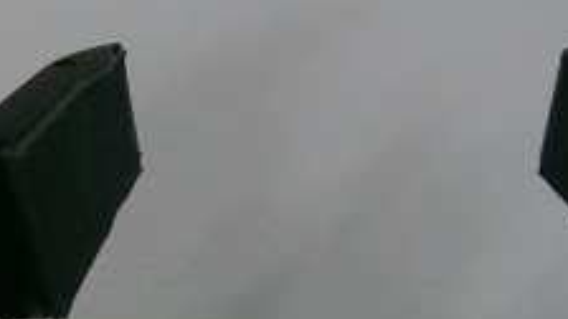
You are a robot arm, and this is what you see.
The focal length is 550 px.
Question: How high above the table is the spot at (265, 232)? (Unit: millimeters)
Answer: 0 millimetres

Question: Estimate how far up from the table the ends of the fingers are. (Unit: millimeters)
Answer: 63 millimetres

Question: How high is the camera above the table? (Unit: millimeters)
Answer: 155 millimetres

